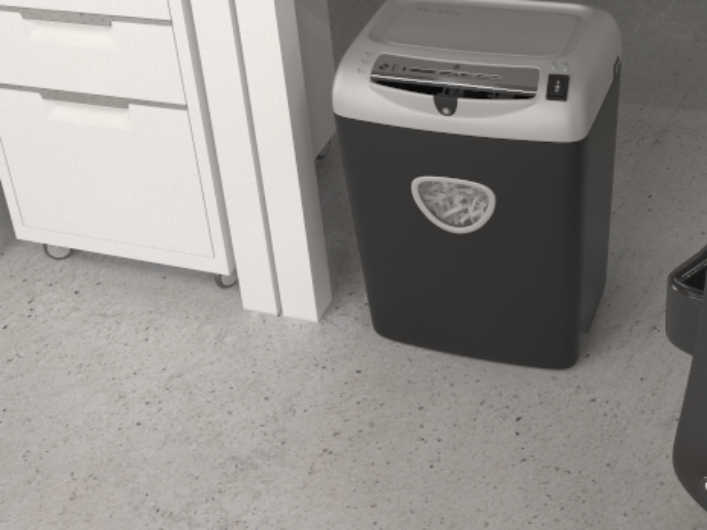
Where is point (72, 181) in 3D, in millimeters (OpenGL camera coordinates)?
(-431, 127, -2047)

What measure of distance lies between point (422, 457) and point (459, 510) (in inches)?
4.1

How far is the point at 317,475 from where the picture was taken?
5.82 feet

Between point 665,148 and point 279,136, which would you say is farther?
point 665,148

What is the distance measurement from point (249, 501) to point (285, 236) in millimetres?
396

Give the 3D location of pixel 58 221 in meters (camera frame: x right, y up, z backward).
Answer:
(-0.46, 0.07, -2.11)

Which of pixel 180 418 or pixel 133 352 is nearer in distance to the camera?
pixel 180 418

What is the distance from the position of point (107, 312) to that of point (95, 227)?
5.3 inches

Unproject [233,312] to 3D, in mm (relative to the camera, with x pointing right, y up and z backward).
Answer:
(-183, -72, -2065)

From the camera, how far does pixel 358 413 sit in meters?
1.86

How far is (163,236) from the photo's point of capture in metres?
2.04

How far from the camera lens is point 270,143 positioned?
1854 mm

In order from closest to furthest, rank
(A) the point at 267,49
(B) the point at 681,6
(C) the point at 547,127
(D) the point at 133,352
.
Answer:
(C) the point at 547,127, (A) the point at 267,49, (D) the point at 133,352, (B) the point at 681,6

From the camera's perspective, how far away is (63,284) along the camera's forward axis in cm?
216

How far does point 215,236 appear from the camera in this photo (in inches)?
78.9

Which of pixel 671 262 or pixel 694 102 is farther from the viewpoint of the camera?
pixel 694 102

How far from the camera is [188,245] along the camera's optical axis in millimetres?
2035

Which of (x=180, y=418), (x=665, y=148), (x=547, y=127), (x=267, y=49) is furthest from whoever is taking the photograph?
(x=665, y=148)

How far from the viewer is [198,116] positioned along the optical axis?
6.15 feet

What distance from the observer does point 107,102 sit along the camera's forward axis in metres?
1.92

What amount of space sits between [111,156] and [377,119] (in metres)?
0.47

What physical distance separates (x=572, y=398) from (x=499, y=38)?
0.49 metres

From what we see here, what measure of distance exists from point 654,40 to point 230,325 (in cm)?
111
